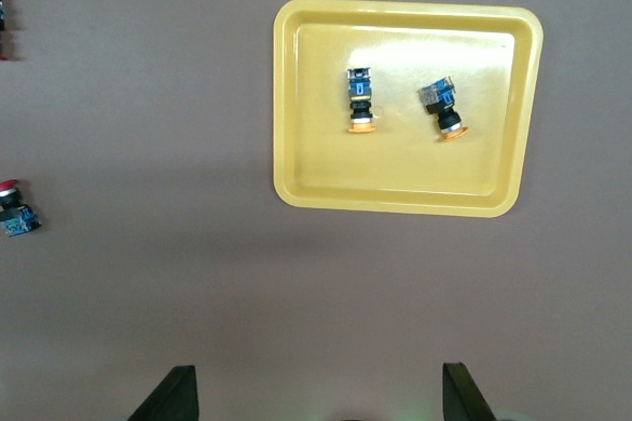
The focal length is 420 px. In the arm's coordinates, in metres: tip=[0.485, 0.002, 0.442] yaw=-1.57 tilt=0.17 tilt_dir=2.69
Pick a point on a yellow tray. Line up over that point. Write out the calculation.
Yellow tray: at (396, 168)
Where the gripper would land: (359, 179)
Error right in the image ~ 0.052 m
Error up in the image ~ 0.016 m
Image right, in the arm's axes = (cos(yaw), sin(yaw)) = (cos(-1.57), sin(-1.57)) = (0.001, -1.000)
Image up, in the arm's axes = (-sin(yaw), cos(yaw)) = (1.000, 0.001)
Move = error right * image right + error up * image up = 0.052 * (0.001, -1.000) + 0.016 * (1.000, 0.001) = (0.016, -0.052) m
Target = tip + move = (0.485, 0.002) + (0.016, -0.052) = (0.501, -0.050) m
Distance to move = sqrt(0.016**2 + (-0.052)**2) = 0.054 m
Lined up before the move (within 0.02 m)? 0.054 >= 0.02, so no
